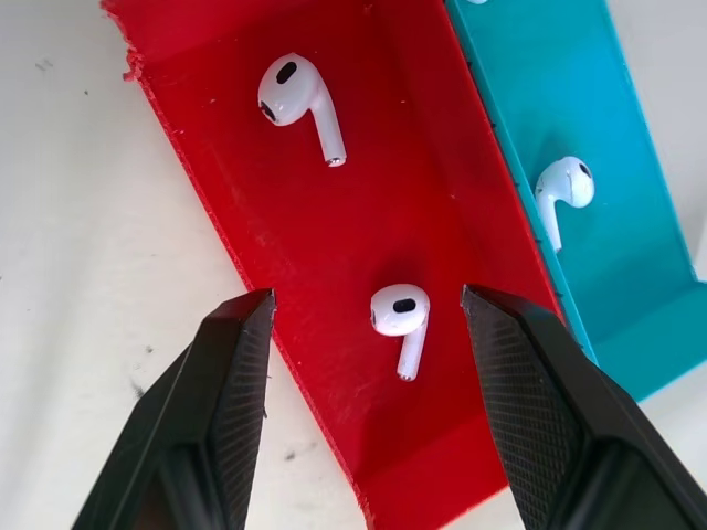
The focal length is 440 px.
**Question:** what is distance of pixel (x=207, y=384) to the camera
[A] 2.5 in [B] 1.3 in
**Answer:** A

**Question:** pixel (x=231, y=134) or pixel (x=524, y=509) nearer to camera
[A] pixel (x=524, y=509) [B] pixel (x=231, y=134)
**Answer:** A

**Question:** Find out if pixel (x=190, y=237) is farther than 4 in from the camera
[A] No [B] Yes
**Answer:** B

**Question:** how far is it pixel (x=231, y=134) to pixel (x=356, y=163)
[A] 2.6 in [B] 1.3 in [C] 1.8 in
**Answer:** C

